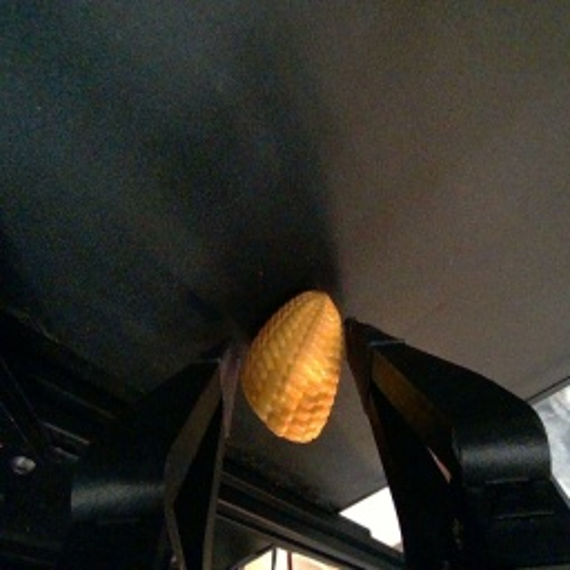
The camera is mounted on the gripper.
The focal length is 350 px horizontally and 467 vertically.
Q: How far does the camera sit from the spot at pixel <346, 217>?
A) 200 millimeters
B) 123 millimeters
A: B
Q: camera to the spot at pixel <103, 484> distance pls
A) 32 millimeters
B) 47 millimeters
C) 69 millimeters
D) 101 millimeters
A: C
Q: I'd like the distance from the camera to the spot at pixel <435, 105>.
A) 200 millimeters
B) 103 millimeters
A: B
